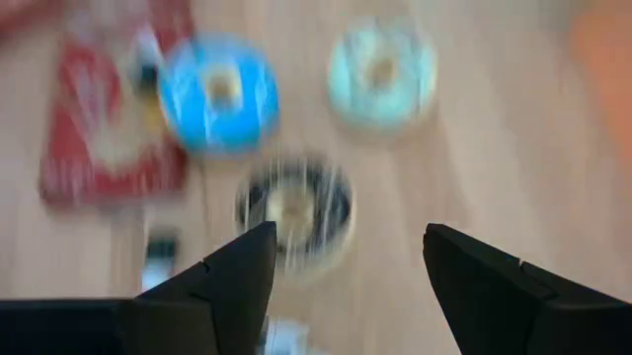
Q: Assuming the pale green donut at (380, 75) stays put, should the chocolate donut at (294, 210) be carried down or up in the picture to reach it?
A: Up
Q: To line up sideways with the chocolate donut at (294, 210), should the gripper move to the left or to the right?
A: Left
Q: If the robot picked up the blue donut at (219, 94), would it need to carry it left or right to reach the pale green donut at (380, 75)?
A: Right
Q: Considering only the image's vertical axis, to reach the blue donut at (219, 94), which way does the chocolate donut at (294, 210) need to move?
A: Up
